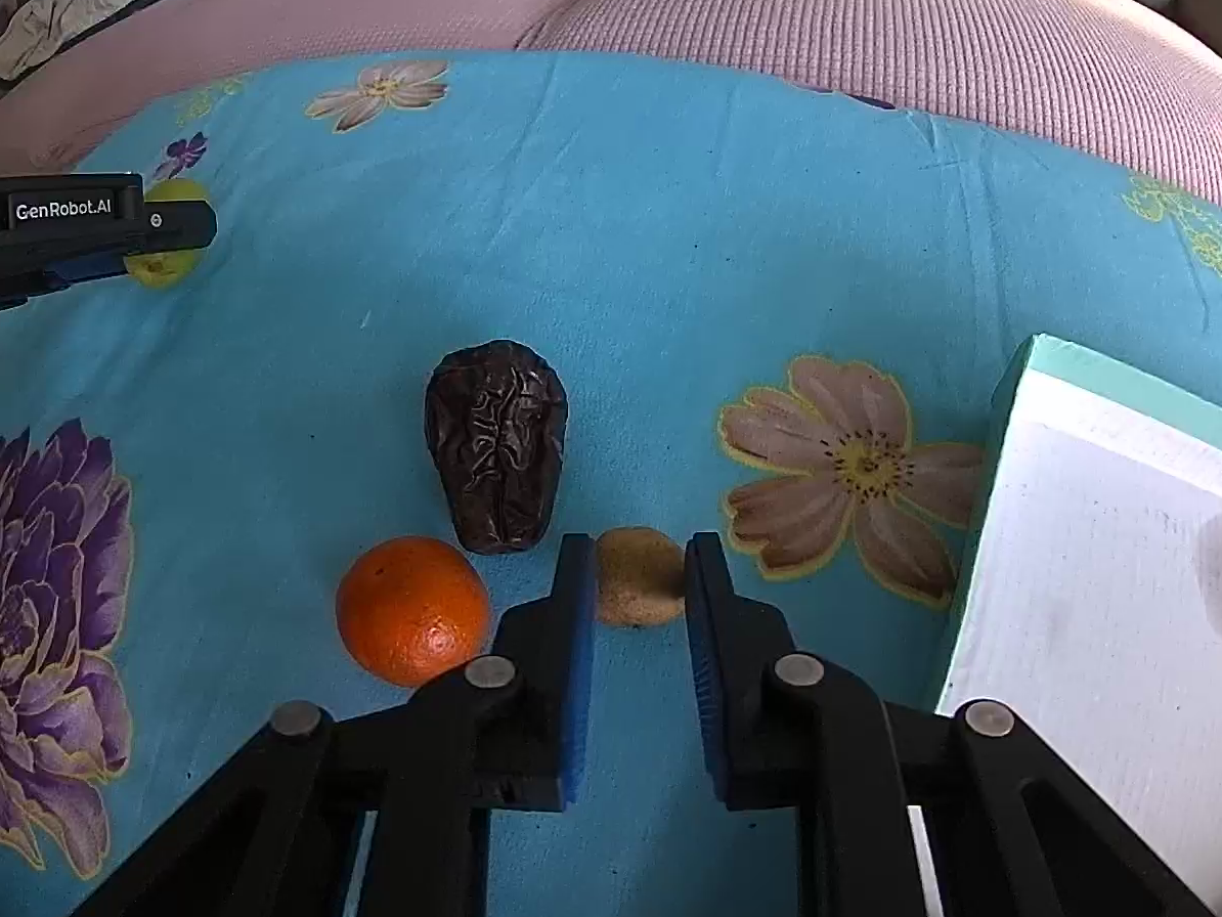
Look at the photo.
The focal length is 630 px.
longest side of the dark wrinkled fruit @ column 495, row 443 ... 54 mm
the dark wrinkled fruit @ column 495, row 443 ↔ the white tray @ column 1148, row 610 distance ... 183 mm
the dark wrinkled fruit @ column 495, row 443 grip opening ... 34 mm
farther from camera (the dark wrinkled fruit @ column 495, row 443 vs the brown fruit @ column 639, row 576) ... the dark wrinkled fruit
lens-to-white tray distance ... 121 mm
